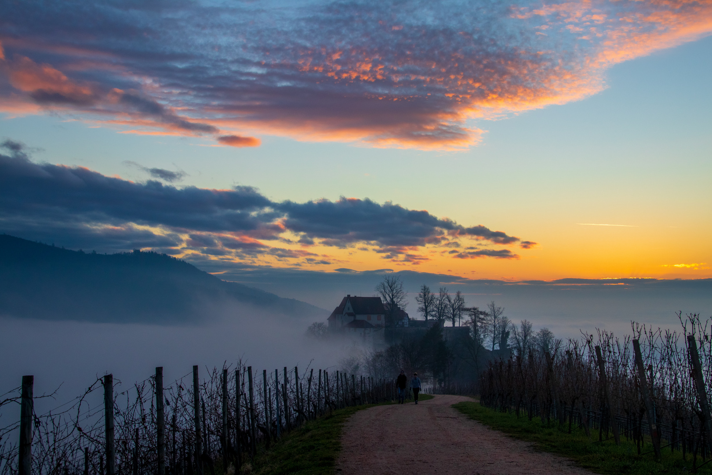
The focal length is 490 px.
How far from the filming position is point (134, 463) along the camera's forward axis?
9.81 meters

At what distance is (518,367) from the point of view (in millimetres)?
22406

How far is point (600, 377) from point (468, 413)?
32.4 feet

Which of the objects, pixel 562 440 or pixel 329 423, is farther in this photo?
pixel 329 423

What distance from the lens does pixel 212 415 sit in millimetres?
13234

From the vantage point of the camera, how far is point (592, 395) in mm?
17375

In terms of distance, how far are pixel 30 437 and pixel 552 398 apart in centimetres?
1824

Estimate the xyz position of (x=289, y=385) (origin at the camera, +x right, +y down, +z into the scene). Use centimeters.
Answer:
(-298, 662, 2208)

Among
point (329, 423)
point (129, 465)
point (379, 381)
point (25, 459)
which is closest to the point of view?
point (25, 459)

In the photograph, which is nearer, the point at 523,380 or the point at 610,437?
the point at 610,437

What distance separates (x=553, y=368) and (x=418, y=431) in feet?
25.8

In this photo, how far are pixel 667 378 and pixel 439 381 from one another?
62.8 meters

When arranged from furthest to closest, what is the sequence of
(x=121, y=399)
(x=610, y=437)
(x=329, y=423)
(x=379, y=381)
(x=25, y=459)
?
1. (x=121, y=399)
2. (x=379, y=381)
3. (x=329, y=423)
4. (x=610, y=437)
5. (x=25, y=459)

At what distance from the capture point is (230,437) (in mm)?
12969

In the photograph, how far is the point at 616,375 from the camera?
56.3 ft

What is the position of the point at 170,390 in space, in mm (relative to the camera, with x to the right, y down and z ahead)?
(-4299, 3546, 11422)

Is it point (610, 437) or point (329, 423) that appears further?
point (329, 423)

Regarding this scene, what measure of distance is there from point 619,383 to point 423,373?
56006mm

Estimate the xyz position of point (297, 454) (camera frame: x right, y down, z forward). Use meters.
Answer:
(-1.51, 5.63, 12.78)

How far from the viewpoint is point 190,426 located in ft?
38.5

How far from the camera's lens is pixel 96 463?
9.28 meters

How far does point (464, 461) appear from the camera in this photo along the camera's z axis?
1099 centimetres

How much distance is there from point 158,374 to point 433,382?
70795 millimetres
